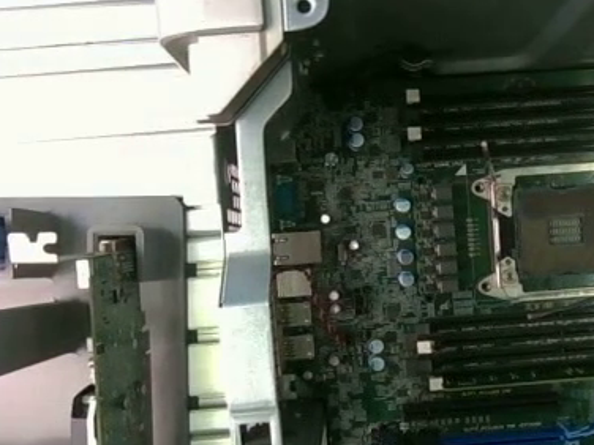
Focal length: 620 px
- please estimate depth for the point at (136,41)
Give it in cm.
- 38.8 cm
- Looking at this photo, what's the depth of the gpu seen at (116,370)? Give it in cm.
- 31.2 cm
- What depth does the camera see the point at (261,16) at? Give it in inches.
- 8.1 in
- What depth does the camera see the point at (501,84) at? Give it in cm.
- 34.3 cm
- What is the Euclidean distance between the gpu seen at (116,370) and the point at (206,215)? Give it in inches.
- 4.2 in
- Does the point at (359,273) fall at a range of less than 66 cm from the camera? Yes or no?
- yes
